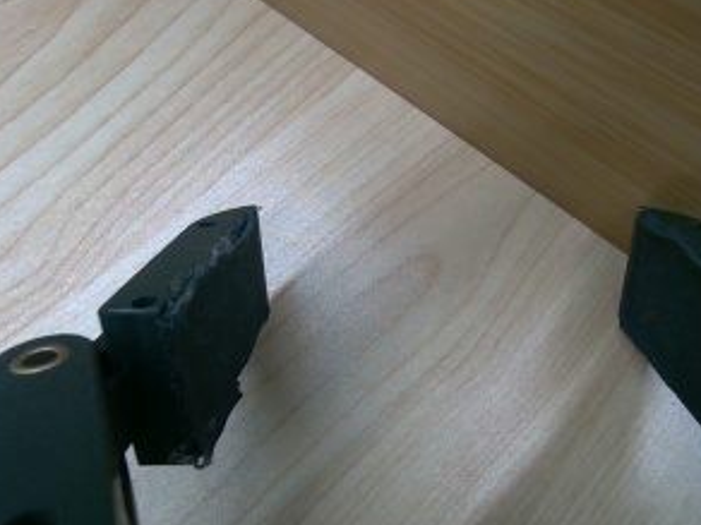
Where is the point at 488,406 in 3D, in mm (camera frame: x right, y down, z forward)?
(25, 26, 93)

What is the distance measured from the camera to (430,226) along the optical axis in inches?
4.28

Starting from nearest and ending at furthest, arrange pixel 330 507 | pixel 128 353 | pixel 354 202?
pixel 128 353 → pixel 330 507 → pixel 354 202

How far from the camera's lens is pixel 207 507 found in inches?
3.59

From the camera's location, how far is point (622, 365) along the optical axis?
0.093m

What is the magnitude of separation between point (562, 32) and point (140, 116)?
9.6cm

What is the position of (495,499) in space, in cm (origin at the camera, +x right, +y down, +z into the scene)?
(2.5, 4.0, 8.6)

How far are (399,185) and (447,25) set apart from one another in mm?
34

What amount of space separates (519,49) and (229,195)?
0.067 meters

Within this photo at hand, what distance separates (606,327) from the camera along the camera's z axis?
0.316 ft

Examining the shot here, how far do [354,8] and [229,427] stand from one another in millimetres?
90

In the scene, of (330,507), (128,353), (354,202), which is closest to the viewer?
(128,353)

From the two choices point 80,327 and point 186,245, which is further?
point 80,327

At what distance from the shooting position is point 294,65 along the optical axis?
13.1 cm

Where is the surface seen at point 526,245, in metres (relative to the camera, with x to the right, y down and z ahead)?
(0.037, -0.003, 0.105)

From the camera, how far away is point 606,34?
2.81 inches

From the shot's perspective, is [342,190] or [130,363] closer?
[130,363]

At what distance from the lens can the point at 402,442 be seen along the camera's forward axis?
0.302 feet

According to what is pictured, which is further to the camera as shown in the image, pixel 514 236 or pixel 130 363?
pixel 514 236

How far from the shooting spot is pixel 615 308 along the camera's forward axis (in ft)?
0.320

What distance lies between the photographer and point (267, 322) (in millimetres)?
104

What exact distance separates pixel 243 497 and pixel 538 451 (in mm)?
52
